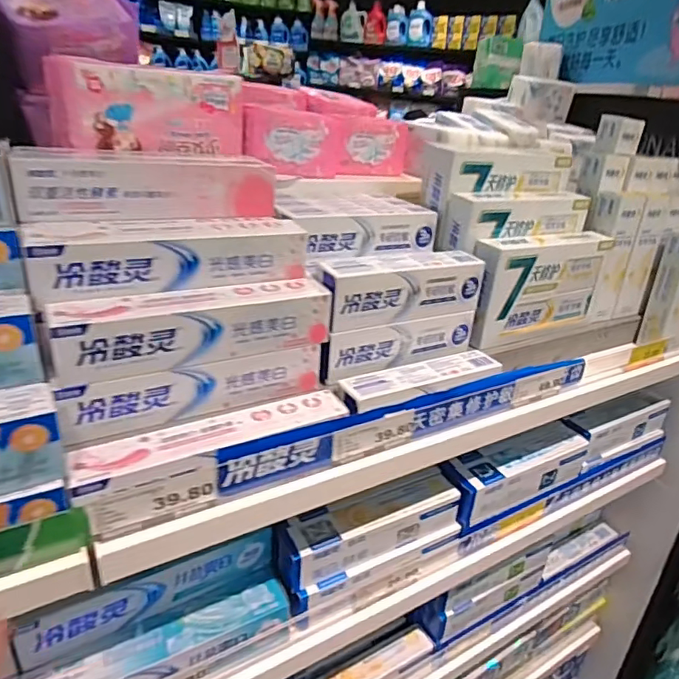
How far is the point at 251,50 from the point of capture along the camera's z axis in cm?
206.4

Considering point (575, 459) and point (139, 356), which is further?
point (575, 459)

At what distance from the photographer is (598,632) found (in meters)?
1.081

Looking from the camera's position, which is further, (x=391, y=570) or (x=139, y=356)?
(x=391, y=570)

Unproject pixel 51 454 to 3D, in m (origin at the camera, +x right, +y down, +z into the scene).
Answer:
(-0.195, 0.079, 0.377)

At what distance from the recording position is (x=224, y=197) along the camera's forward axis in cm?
53.3

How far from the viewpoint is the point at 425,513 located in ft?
2.052

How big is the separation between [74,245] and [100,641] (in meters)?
0.372

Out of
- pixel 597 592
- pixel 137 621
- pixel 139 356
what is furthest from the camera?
pixel 597 592

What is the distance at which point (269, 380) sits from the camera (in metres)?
0.503

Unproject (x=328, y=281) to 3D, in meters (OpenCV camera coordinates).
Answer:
(-0.009, -0.056, 0.508)

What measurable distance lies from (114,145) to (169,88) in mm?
82

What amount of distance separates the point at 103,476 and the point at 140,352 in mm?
96

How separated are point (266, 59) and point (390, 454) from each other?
1.978 meters

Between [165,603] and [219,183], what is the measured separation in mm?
420

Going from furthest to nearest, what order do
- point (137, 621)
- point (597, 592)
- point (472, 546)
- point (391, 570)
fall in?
point (597, 592) > point (472, 546) > point (391, 570) > point (137, 621)

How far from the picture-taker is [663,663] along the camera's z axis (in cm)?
102.9

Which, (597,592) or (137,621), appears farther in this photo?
(597,592)

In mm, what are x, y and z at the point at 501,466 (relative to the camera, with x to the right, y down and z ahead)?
(217, 170, 684)

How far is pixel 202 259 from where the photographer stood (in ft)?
1.526

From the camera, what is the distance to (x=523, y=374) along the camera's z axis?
1.961ft

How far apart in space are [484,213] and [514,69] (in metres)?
0.696

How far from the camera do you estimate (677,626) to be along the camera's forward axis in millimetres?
952
